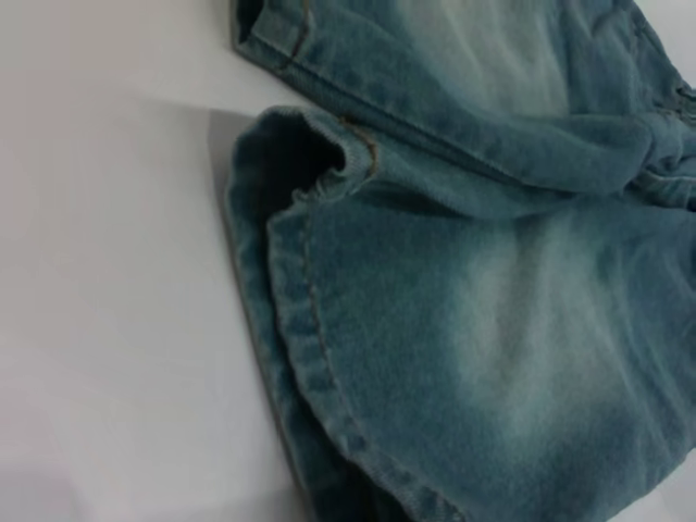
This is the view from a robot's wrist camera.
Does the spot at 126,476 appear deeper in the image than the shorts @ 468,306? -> No
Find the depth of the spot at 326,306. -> 21.7 cm
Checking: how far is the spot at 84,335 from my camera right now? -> 16.0 cm
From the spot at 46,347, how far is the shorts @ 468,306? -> 17.3 cm
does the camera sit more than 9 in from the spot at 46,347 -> No
